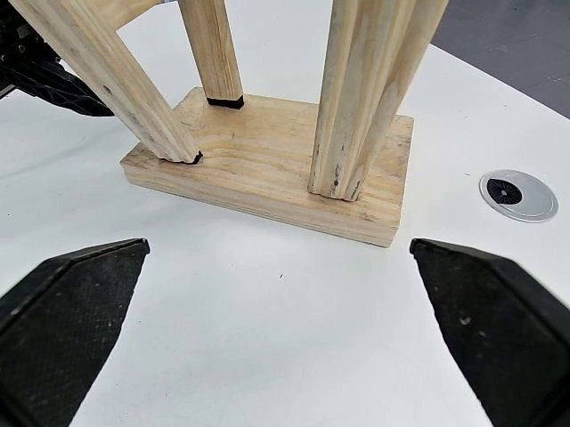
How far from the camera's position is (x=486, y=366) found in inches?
2.42

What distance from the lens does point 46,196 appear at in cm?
25.2

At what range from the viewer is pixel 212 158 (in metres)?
0.232

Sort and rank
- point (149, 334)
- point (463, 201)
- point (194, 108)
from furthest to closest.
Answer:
point (194, 108) > point (463, 201) > point (149, 334)

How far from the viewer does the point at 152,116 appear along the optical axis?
18.6cm

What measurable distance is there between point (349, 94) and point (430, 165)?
150 millimetres

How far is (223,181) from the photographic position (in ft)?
0.707

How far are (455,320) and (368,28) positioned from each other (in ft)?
0.388

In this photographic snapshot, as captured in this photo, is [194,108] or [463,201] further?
[194,108]

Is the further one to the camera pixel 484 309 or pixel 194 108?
pixel 194 108

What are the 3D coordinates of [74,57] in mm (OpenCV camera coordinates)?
(-116, -98, 151)

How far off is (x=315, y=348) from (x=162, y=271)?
0.400ft

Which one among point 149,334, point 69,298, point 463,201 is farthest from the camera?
point 463,201

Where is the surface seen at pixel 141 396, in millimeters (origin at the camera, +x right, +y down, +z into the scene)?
(-80, 95, 155)

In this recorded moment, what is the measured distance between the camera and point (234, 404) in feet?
0.496

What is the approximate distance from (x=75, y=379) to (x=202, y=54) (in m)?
0.260

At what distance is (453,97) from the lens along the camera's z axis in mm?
305

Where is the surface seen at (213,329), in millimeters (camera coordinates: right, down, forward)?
(-44, 63, 175)

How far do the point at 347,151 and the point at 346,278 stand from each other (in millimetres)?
86

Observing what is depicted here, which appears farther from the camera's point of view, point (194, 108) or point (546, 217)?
point (194, 108)

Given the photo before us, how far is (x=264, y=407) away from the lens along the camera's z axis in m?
0.150

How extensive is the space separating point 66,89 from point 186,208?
130mm

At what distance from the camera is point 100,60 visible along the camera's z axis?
0.150 meters
